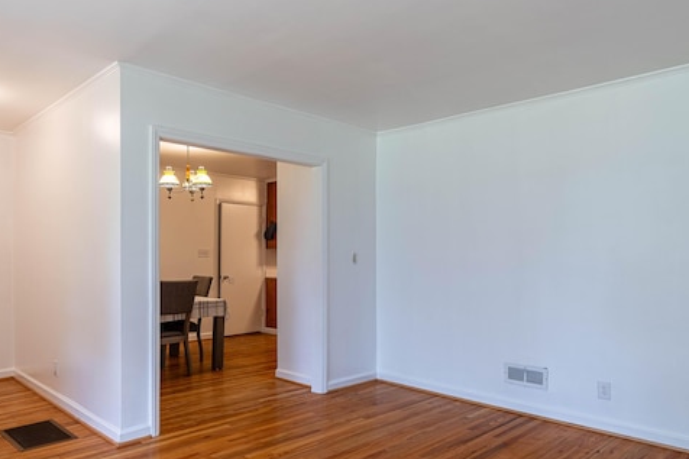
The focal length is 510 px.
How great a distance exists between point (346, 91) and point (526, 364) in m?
2.58

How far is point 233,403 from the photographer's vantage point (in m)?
4.23

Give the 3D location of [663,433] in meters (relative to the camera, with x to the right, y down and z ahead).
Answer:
(2.12, 1.36, 3.50)

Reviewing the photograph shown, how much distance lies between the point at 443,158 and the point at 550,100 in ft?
3.30

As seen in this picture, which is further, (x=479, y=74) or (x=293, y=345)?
(x=293, y=345)

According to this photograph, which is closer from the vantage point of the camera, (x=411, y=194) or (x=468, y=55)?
(x=468, y=55)

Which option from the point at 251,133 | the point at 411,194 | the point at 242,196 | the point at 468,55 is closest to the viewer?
the point at 468,55

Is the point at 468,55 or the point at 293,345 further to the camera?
the point at 293,345

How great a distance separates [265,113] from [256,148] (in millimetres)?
323

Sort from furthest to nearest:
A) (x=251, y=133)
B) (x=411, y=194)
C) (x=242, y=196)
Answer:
(x=242, y=196)
(x=411, y=194)
(x=251, y=133)

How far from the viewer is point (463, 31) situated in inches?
117

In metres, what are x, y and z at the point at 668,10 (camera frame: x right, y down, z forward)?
(1.65, -1.12, 2.77)

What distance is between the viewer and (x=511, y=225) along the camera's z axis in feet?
14.1

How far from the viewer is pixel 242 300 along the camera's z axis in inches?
311

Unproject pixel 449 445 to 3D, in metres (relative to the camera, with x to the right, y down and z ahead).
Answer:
(0.70, 1.44, 3.42)

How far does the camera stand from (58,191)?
13.5ft

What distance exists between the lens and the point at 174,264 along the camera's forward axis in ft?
23.5

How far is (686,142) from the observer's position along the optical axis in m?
3.52

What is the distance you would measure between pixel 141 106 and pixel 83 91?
2.30 ft

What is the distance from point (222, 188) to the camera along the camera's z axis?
7.78 meters

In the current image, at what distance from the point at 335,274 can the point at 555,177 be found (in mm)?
2028

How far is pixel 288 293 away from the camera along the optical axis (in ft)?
16.8

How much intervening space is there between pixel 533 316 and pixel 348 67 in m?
2.41
